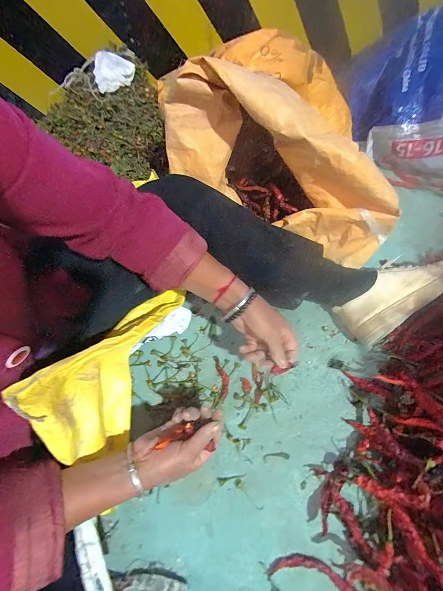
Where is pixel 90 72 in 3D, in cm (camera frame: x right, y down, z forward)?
(-31.3, -53.2, 66.1)

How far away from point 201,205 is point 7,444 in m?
0.451

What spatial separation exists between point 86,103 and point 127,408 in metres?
0.687

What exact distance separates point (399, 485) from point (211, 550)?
26.6 centimetres

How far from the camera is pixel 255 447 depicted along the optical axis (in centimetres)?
43.0

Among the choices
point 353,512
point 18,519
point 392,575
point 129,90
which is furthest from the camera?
point 129,90

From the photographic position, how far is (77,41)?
68.8 centimetres

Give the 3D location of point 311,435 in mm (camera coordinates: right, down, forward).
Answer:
(141, 220, 436)

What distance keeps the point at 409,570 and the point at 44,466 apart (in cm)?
44.3

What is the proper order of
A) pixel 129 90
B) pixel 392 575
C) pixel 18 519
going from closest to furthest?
1. pixel 18 519
2. pixel 392 575
3. pixel 129 90

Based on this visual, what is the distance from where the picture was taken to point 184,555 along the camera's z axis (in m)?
0.372

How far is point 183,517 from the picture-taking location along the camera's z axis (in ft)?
1.283

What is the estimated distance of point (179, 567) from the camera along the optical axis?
0.366 m

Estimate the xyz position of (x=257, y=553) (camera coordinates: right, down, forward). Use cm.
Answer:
(4.8, 34.3, 37.0)

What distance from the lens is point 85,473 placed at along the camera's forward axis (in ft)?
1.050

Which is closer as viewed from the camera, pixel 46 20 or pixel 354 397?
pixel 354 397

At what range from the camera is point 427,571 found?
318mm

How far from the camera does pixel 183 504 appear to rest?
0.398 meters

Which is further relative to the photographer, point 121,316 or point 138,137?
point 138,137

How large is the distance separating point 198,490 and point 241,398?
14.4 centimetres

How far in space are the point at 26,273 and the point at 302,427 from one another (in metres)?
0.466

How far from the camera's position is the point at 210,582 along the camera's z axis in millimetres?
360

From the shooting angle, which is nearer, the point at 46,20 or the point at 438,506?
the point at 438,506
